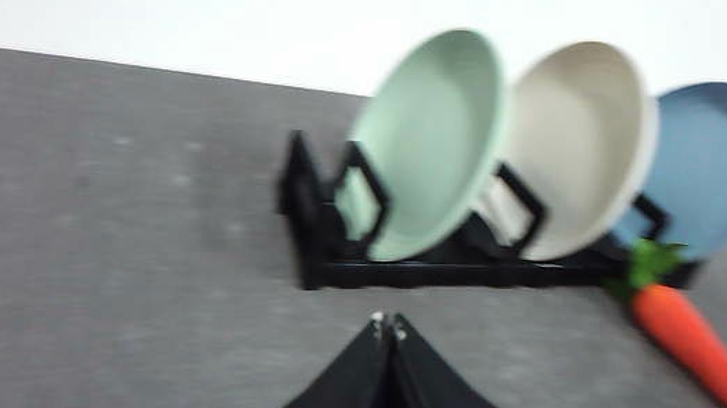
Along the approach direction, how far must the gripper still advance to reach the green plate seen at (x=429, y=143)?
42.3 cm more.
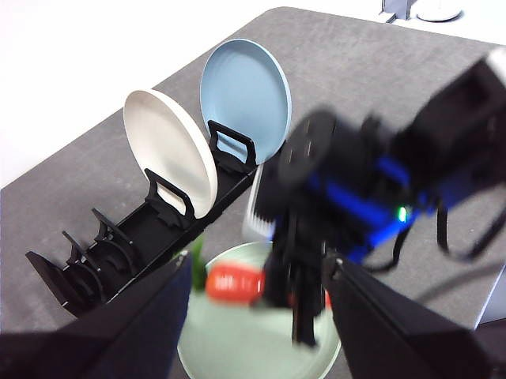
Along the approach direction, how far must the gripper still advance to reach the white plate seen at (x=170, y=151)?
42.4 cm more.
